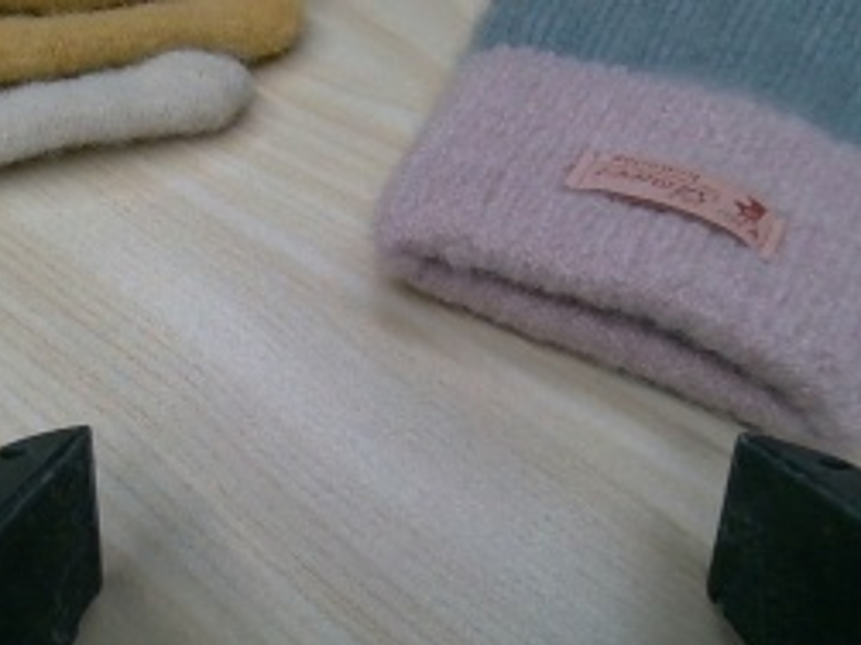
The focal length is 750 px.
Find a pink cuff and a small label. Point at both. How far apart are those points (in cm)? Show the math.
Pink cuff: pixel (783, 334), depth ≈ 9.9 cm
Small label: pixel (667, 186), depth ≈ 11.2 cm
Offset across the image ≈ 2.6 cm
Depth offset = 11.2 - 9.9 = 1.3 cm
Straight-line distance = √(offset across the image² + depth offset²) = √(2.6² + 1.3²) = 2.9 cm
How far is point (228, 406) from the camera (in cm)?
11.4
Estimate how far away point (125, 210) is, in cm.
13.3
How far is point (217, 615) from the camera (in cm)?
9.9
